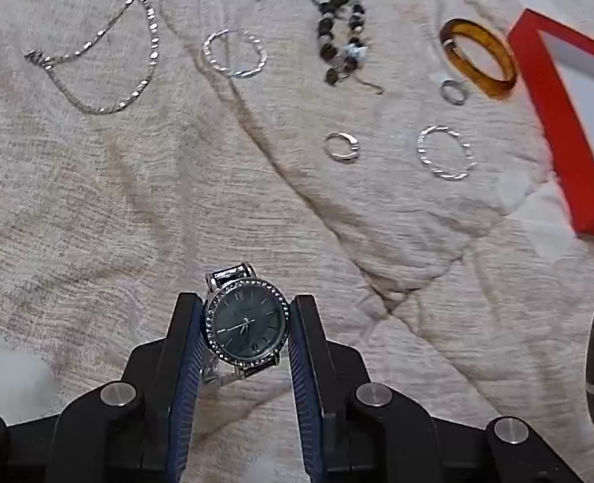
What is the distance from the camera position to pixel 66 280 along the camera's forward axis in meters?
0.18

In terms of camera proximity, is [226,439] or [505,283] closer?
[226,439]

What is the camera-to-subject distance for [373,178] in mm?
244

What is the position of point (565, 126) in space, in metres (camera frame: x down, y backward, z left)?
(-0.077, -0.285, -0.199)

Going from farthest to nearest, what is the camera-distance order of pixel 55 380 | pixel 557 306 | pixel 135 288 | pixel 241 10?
pixel 241 10, pixel 557 306, pixel 135 288, pixel 55 380

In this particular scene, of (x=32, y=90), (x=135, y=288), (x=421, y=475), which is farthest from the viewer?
(x=32, y=90)

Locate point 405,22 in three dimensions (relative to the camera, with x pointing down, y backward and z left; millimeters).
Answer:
(-165, -315, -87)

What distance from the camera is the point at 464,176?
26.2cm

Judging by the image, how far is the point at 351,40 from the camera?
0.28 meters

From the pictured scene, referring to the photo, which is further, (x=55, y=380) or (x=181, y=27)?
(x=181, y=27)

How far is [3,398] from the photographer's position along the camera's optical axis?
0.15 metres

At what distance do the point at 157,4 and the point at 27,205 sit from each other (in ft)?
0.52

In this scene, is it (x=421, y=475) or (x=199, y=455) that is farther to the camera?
(x=199, y=455)

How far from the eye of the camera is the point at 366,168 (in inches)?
9.65

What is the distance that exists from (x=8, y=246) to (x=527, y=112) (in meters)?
0.35

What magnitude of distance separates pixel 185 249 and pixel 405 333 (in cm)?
11.2

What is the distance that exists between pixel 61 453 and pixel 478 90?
0.33 metres

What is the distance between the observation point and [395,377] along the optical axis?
0.659 feet

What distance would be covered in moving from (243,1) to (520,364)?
283mm

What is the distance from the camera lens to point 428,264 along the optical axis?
23.3 cm

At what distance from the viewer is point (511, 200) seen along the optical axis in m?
0.27

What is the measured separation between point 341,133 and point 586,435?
0.23 metres

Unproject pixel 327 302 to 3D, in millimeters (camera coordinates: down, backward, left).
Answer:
(28, -211, -14)
